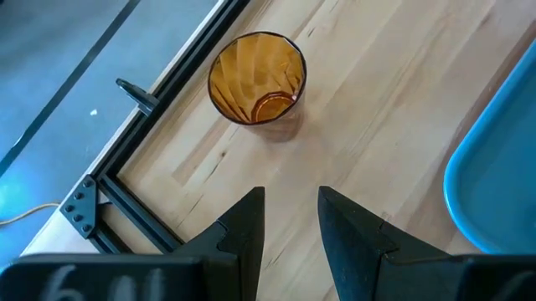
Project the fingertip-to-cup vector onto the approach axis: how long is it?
Something like 223 millimetres.
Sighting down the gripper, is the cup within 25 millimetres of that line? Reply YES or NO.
NO
